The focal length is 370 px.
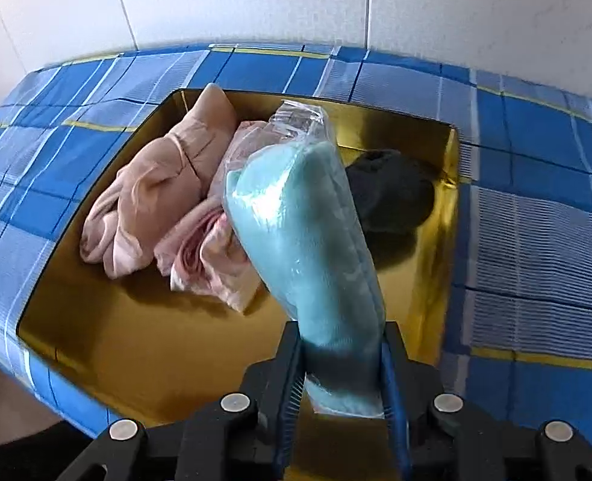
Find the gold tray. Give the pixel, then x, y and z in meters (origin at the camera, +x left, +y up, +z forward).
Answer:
(155, 342), at (0.105, -0.075, 0.256)

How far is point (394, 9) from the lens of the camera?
384 millimetres

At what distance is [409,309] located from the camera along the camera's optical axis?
24.8cm

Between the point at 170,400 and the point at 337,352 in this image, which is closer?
the point at 337,352

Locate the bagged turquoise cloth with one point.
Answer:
[308, 247]

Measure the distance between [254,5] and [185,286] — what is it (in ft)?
1.290

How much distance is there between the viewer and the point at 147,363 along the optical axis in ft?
0.814

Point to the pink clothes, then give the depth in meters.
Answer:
(167, 216), 0.275 meters

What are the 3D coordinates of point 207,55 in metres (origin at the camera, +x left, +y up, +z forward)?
(0.133, 0.262, 0.476)

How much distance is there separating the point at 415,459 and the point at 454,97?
16.03 inches

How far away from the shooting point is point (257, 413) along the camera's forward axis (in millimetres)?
79

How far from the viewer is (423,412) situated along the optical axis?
0.074 metres

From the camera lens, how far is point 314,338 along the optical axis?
0.352 ft

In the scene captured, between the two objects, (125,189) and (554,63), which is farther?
(554,63)

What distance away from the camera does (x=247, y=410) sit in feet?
0.256

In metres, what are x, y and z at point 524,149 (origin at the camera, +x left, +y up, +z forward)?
(-0.235, 0.095, 0.326)

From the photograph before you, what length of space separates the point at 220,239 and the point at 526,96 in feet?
1.305

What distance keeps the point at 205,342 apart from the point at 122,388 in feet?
0.249

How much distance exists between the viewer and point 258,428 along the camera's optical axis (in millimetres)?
75

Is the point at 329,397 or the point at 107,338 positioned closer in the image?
the point at 329,397
